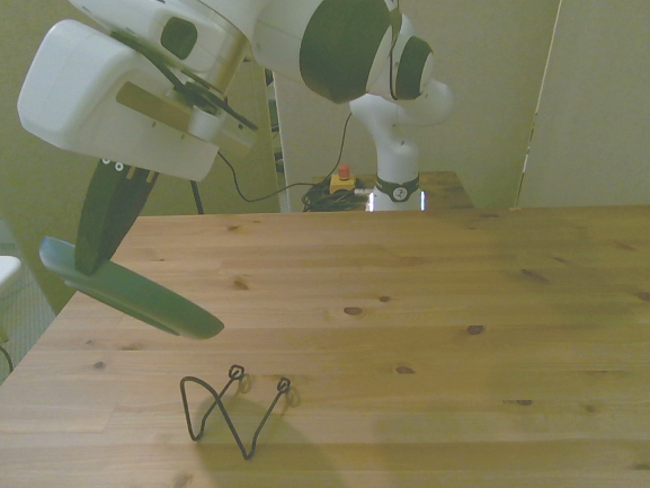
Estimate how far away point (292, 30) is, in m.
0.371
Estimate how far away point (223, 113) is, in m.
0.411
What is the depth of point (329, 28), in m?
0.358
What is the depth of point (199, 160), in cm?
41.3
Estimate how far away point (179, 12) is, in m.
0.284
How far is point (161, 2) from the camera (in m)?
0.286
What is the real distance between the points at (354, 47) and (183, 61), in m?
0.143
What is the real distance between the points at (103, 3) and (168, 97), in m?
0.079
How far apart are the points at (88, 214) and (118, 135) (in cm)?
8.3
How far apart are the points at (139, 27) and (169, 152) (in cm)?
11.7
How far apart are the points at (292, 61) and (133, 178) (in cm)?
17.0
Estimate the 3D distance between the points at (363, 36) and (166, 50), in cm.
16.3
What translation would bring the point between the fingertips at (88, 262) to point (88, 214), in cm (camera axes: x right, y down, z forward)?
1.1, -3.8, -2.0
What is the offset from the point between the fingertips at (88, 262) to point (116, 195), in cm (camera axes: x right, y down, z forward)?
3.6, -5.2, -2.6
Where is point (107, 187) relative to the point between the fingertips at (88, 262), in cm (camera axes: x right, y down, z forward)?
3.0, -5.8, -2.8
